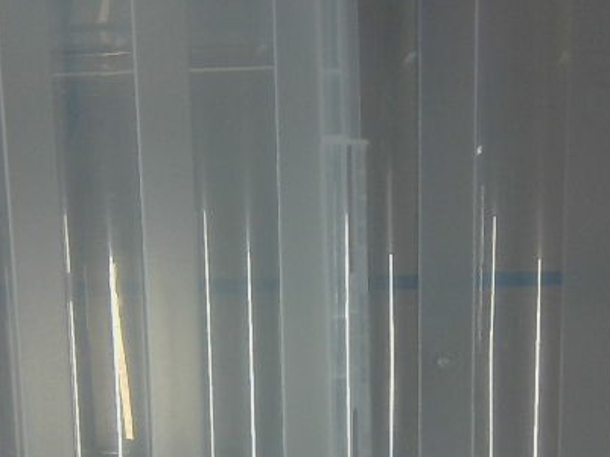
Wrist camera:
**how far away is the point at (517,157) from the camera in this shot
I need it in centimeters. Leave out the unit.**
47.0

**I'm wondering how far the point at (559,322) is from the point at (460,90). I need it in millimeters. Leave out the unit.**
171

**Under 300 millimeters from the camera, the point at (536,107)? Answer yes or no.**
No.

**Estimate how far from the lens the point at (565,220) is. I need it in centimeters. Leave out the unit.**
46.7

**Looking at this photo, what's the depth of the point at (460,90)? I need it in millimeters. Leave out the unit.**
472

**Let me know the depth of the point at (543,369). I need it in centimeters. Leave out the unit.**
47.4

